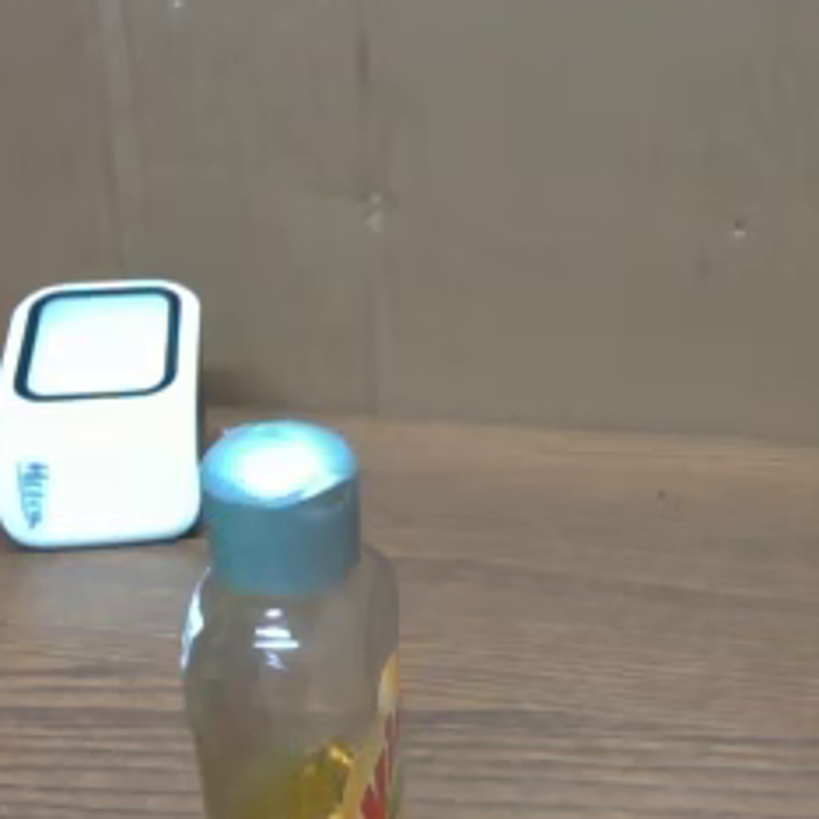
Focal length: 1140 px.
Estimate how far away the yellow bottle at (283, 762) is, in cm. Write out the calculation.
Actual span ≈ 4.1 cm
Edge pixels: (200, 767), (396, 756)
Span in the image = √((396 - 200)² + (767 - 756)²) = 196 px
Distance = focal length · actual span / span in the image = 1140 · 4.1 / 196 = 23.8 cm
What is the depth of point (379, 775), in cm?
24.1
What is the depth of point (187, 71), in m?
0.60
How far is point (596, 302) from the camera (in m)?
0.61
